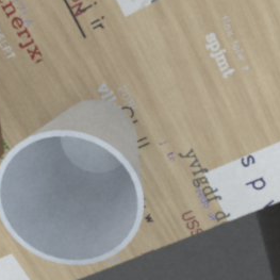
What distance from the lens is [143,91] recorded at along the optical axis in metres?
0.333

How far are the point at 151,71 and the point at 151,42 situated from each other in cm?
1.9

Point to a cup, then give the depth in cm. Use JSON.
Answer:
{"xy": [73, 185], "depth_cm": 33.3}

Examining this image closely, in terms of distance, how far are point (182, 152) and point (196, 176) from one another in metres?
0.020

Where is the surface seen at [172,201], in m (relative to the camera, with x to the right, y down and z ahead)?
(0.023, 0.044, 0.360)

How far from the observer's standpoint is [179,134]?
0.342 m

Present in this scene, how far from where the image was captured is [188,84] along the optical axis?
0.329 meters

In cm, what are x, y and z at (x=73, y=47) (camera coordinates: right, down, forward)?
(-4.2, -5.9, 32.6)

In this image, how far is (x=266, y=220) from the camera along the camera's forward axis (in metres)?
0.831

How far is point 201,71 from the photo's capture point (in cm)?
32.5

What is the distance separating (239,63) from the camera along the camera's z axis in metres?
0.321

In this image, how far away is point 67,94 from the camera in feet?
1.109

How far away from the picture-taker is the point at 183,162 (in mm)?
349
